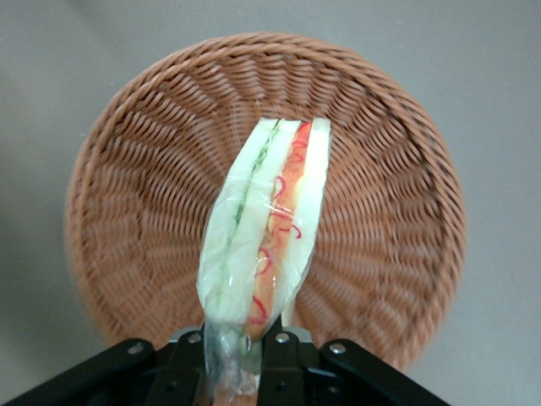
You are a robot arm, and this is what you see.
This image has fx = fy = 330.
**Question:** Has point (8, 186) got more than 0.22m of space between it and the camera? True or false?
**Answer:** true

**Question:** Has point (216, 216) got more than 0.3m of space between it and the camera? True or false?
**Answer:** false

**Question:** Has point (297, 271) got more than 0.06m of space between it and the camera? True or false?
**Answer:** true

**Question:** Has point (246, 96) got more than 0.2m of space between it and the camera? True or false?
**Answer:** true

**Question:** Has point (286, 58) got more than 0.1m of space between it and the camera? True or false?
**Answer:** true

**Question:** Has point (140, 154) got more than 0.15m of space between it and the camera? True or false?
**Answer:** true

